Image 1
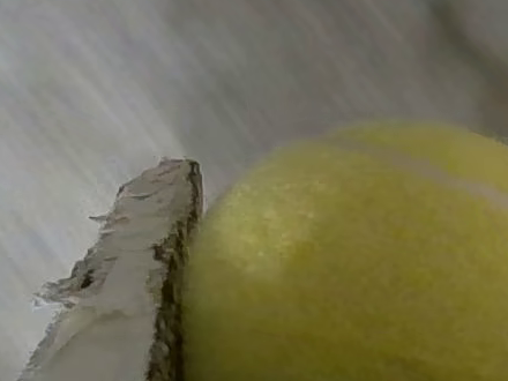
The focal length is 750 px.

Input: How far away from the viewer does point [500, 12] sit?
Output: 0.163 meters
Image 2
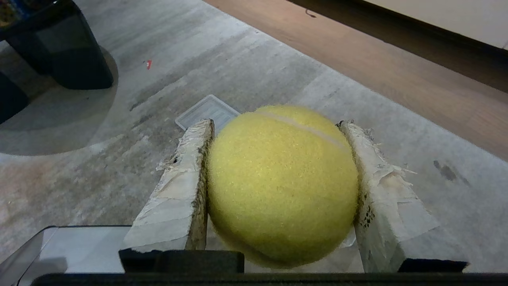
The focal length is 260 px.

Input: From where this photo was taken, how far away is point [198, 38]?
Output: 1.247 meters
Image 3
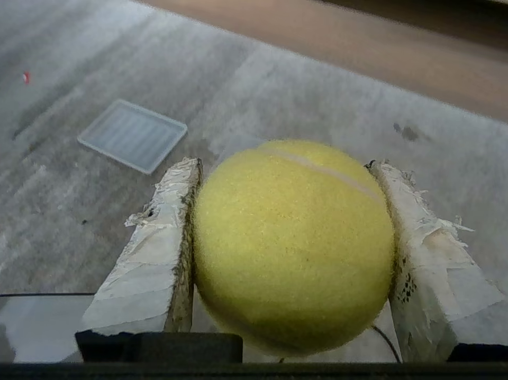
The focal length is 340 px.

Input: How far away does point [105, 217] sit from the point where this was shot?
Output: 0.824 meters
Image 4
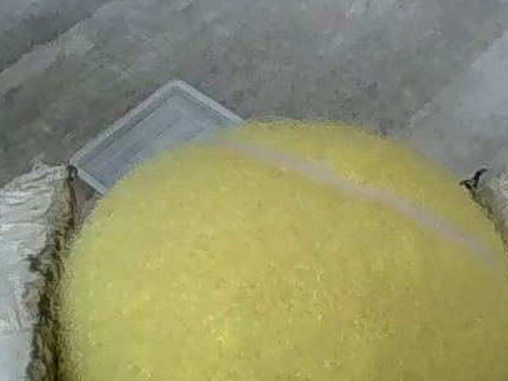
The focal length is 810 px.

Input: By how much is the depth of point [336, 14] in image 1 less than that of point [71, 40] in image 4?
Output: 0.886 meters
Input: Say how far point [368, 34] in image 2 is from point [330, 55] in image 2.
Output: 0.235 meters
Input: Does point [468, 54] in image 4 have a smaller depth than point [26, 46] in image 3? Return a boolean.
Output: True
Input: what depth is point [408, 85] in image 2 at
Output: 0.973 meters
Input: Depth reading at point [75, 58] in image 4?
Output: 1.038 meters
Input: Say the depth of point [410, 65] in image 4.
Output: 1.013 meters
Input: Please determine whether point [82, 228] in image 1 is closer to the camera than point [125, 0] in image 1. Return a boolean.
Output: False
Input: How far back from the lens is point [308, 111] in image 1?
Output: 0.192 meters
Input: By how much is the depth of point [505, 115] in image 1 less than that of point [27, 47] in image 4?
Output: 0.880 meters
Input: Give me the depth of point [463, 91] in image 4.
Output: 0.983 meters
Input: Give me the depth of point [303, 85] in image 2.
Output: 1.007 meters
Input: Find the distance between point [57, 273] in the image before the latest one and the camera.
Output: 0.758 meters
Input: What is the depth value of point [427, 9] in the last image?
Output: 1.079 meters
